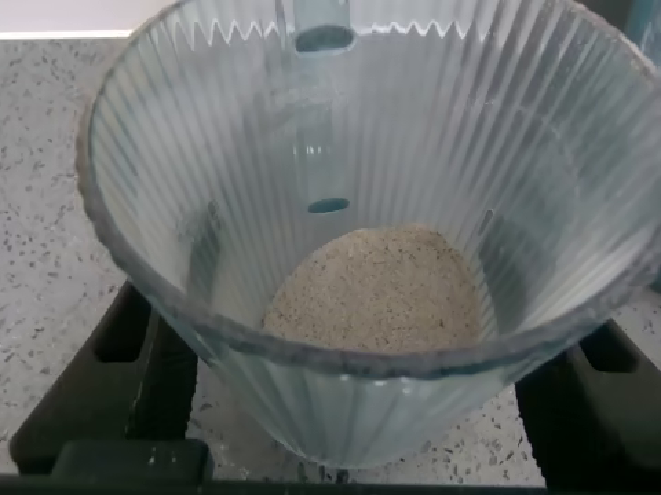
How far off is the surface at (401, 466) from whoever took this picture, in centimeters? 16 centimeters.
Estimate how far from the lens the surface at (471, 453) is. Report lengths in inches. 7 inches.
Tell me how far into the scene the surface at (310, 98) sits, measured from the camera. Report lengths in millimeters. 129 millimeters.
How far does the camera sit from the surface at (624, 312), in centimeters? 20 centimeters.
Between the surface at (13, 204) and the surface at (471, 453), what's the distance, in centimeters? 23 centimeters.
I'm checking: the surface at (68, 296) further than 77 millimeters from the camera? Yep.
